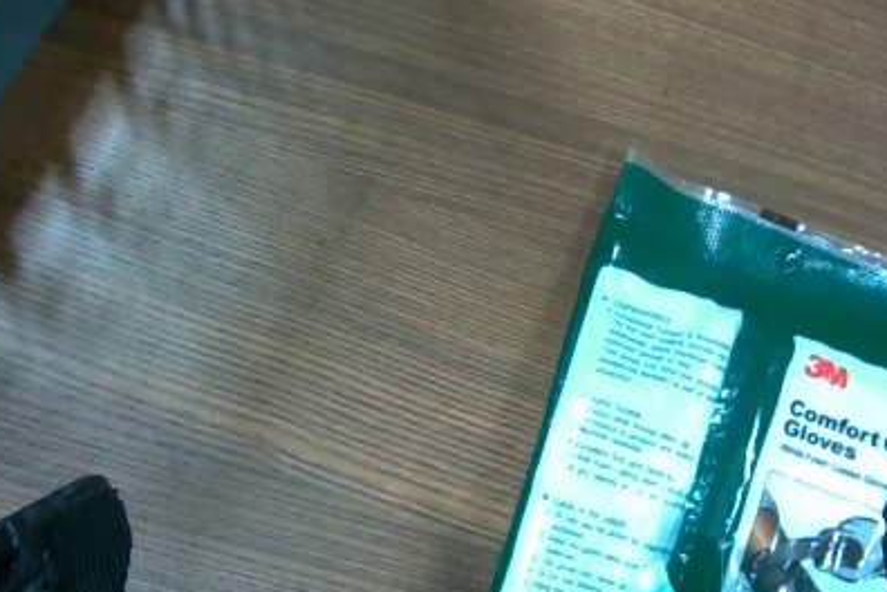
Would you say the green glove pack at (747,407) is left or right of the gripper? Right.
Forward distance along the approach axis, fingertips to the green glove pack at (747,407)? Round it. Roughly 12 cm.
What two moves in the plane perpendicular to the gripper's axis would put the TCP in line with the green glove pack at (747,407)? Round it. 8 cm to the right, then 8 cm down.
